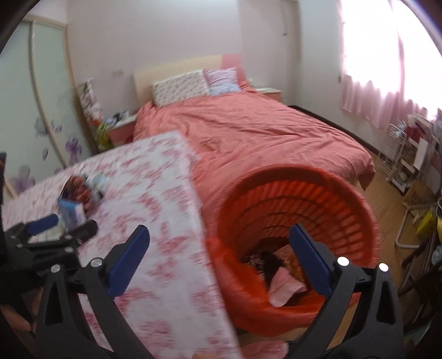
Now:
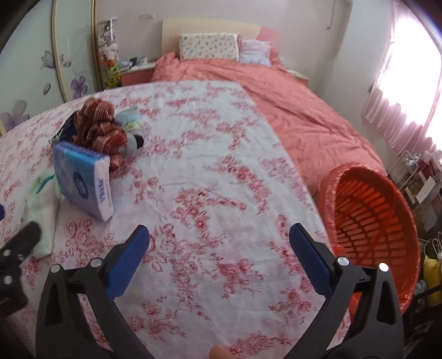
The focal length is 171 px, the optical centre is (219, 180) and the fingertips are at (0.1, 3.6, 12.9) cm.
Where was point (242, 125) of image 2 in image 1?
[161, 169]
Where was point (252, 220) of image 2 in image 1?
[146, 227]
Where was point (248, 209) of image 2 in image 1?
[147, 220]
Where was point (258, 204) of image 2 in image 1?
[152, 217]
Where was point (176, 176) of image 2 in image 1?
[117, 209]
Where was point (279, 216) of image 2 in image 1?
[162, 223]
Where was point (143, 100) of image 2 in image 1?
[109, 164]
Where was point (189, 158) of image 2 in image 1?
[125, 198]
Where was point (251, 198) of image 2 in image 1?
[150, 214]
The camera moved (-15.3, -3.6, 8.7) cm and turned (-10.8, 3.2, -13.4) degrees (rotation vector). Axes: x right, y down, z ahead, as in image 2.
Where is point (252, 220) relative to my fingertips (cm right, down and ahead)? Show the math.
Same point in image 1: (146, 227)
Lens distortion: too large to triangulate
Depth by eye ≈ 13.7 cm
Right of the camera = (x − centre x) × depth / focal length = (252 − 219) × 13.7 / 171 = 2.6 cm
Down from the camera = (y − centre y) × depth / focal length = (220 − 180) × 13.7 / 171 = 3.2 cm
Offset = (right, down, depth) − fingertips = (2.6, 3.2, 13.7) − (0.1, 3.6, 12.9) = (2.5, -0.4, 0.8) cm
Between the fingers? maybe
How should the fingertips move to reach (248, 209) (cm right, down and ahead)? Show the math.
Same point in image 1: (147, 220)
Lens distortion: too large to triangulate
Depth by eye ≈ 14.3 cm
Right of the camera = (x − centre x) × depth / focal length = (248 − 219) × 14.3 / 171 = 2.4 cm
Down from the camera = (y − centre y) × depth / focal length = (209 − 180) × 14.3 / 171 = 2.4 cm
Offset = (right, down, depth) − fingertips = (2.4, 2.4, 14.3) − (0.1, 3.6, 12.9) = (2.3, -1.2, 1.4) cm
Between the fingers? no
